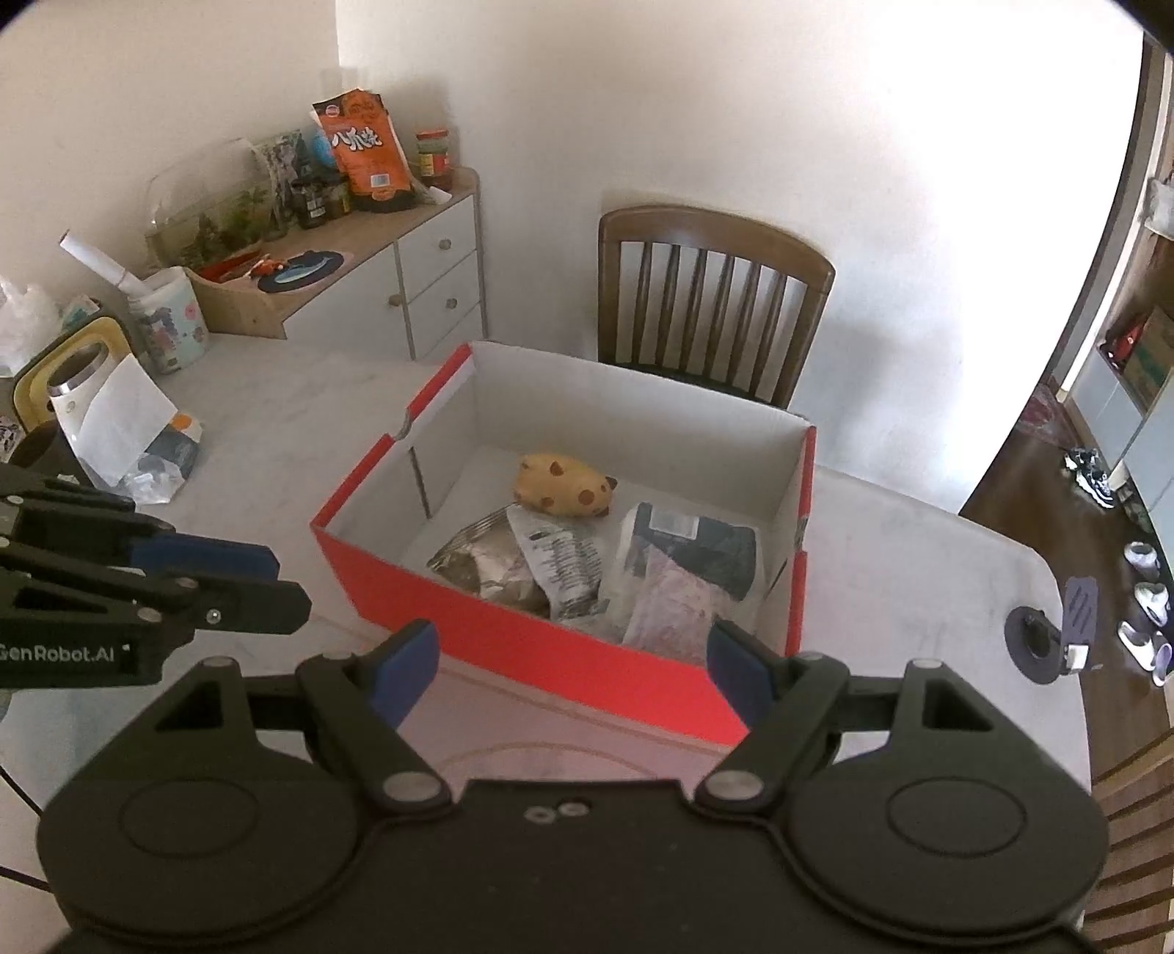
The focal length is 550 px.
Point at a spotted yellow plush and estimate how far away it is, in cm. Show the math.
Location: (556, 485)
Edges: (518, 473), (611, 500)
Size in the image = √((611 - 518)² + (500 - 473)²) = 97 px
Actual size ≈ 7.4 cm
Depth = focal length · actual size / size in the image = 550 · 7.4 / 97 = 42.0 cm
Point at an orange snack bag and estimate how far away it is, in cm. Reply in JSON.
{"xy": [356, 124], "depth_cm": 75.1}
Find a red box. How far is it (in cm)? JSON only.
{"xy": [679, 445], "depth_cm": 42.4}
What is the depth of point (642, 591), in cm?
31.4
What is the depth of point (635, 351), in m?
1.158
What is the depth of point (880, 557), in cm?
42.4
